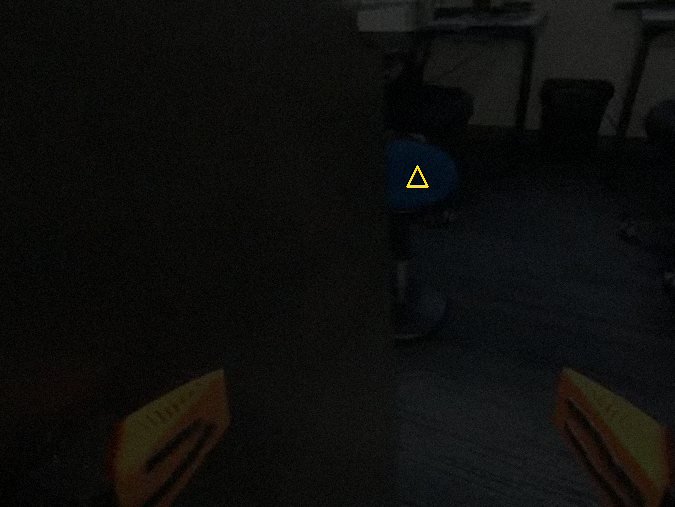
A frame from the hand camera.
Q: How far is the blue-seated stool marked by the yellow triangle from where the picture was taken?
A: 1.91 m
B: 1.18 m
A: B: 1.18 m
